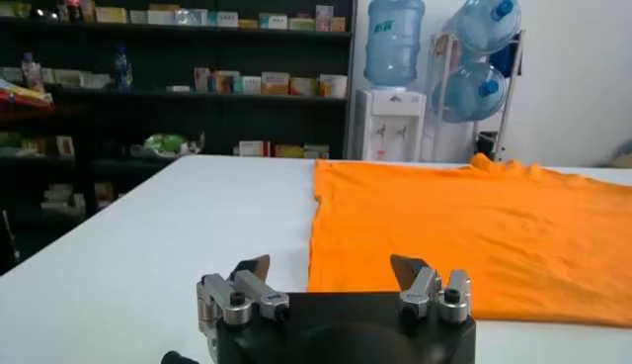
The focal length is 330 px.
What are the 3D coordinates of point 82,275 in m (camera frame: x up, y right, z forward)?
(-0.085, -0.223, 0.303)

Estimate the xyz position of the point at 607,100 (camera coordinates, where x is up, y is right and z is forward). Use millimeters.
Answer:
(516, 1765, 1963)

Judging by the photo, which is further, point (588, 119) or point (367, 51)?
point (588, 119)

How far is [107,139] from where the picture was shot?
1826 millimetres

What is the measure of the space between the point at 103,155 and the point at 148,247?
176.4 cm

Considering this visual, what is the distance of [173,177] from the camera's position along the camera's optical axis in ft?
1.87

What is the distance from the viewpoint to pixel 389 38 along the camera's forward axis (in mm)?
1524

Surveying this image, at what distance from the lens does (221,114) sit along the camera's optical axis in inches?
74.81

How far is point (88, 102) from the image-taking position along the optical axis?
6.059ft

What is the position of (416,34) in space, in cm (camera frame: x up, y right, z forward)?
(72.3, 46.7, 154.9)

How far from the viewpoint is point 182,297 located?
0.28 meters

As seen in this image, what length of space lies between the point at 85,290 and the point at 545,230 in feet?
1.70

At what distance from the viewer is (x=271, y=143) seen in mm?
1956

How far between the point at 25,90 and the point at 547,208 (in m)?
1.92

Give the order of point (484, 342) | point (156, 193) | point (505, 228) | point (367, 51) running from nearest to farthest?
1. point (484, 342)
2. point (505, 228)
3. point (156, 193)
4. point (367, 51)

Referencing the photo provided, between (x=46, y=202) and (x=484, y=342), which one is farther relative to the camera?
(x=46, y=202)

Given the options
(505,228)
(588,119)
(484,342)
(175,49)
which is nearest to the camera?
(484,342)

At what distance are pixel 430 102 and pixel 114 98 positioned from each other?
1823 mm

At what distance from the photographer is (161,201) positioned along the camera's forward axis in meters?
0.47

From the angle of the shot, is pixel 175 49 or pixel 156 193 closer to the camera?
pixel 156 193

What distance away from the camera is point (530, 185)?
0.59 m

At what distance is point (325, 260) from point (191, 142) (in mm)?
1783

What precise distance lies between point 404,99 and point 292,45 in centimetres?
70.6
